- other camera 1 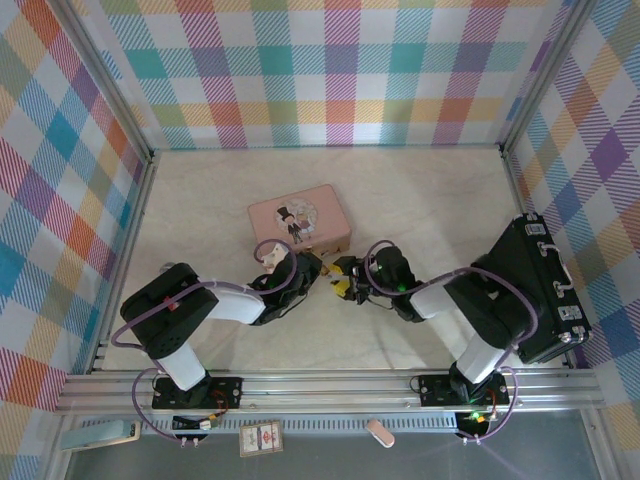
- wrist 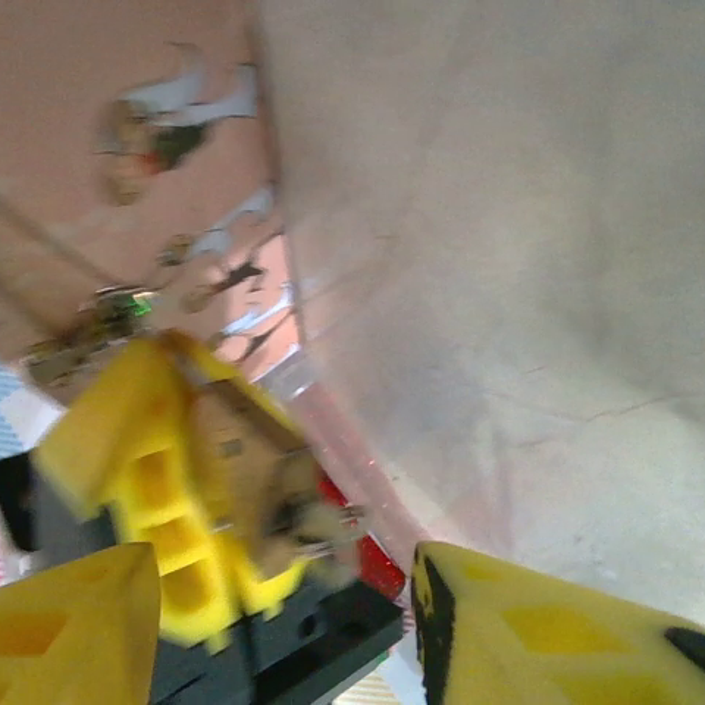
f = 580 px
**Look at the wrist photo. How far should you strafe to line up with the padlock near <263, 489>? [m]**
left 0.003

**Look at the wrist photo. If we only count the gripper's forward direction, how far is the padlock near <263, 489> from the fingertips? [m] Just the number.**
0.012

